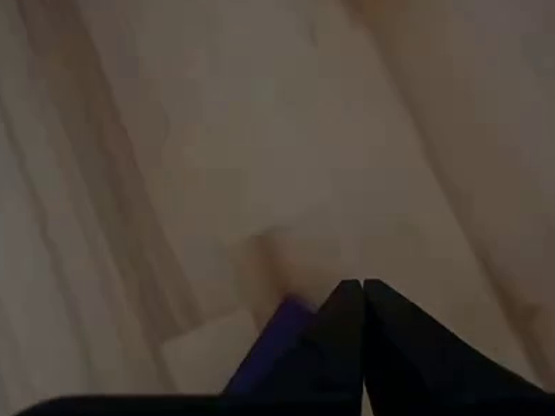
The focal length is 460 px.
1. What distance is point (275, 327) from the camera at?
approx. 173 mm
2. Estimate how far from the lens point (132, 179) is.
approx. 204 mm
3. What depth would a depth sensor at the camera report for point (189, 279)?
approx. 193 mm
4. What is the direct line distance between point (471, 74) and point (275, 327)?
approx. 130 mm
